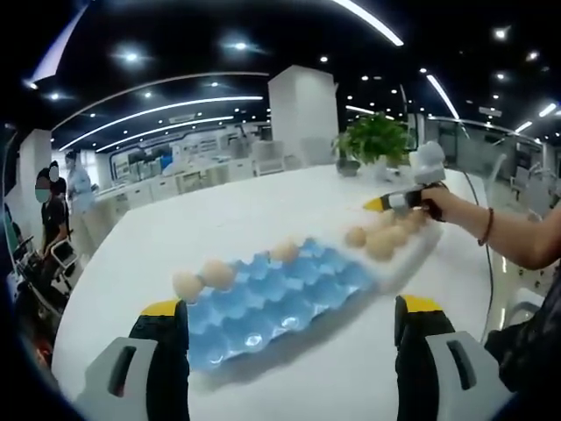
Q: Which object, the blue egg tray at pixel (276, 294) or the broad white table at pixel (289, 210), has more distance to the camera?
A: The broad white table
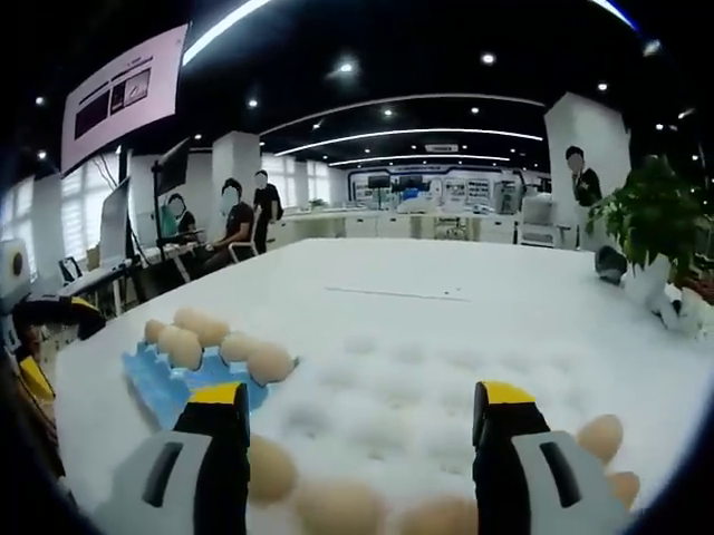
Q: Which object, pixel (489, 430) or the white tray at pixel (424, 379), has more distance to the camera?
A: The white tray at pixel (424, 379)
